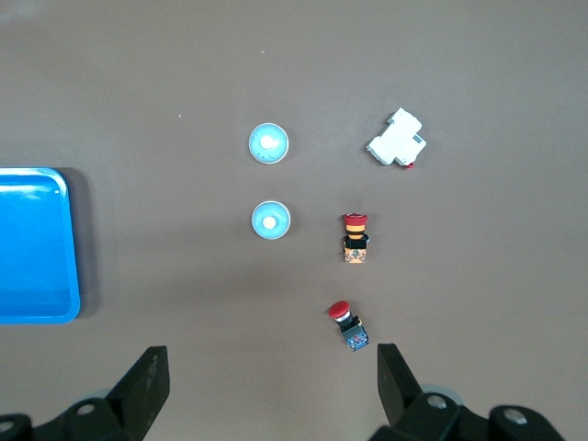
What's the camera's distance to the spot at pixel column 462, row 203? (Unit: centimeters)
57.9
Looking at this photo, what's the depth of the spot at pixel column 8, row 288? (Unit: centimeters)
62.1
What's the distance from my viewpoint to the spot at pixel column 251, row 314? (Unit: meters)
0.620
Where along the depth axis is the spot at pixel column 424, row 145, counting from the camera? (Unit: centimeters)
56.8
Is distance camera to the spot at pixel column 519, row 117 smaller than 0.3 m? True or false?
False
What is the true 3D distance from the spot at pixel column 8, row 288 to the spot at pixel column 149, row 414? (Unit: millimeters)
672
